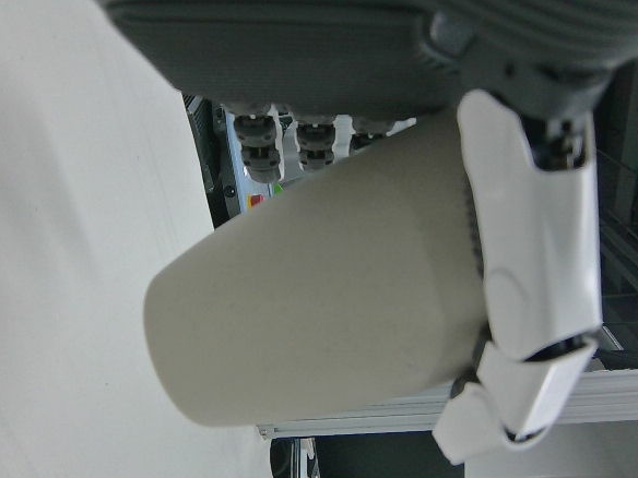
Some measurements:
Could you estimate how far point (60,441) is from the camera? Roughly 29.2 centimeters.
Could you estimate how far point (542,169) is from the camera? Roughly 7.5 centimeters.
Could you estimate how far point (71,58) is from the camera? Roughly 33.8 centimeters.
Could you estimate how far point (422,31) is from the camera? Roughly 7.4 centimeters.
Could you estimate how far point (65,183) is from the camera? Roughly 31.8 centimeters.
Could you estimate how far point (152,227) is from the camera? Roughly 43.8 centimeters.
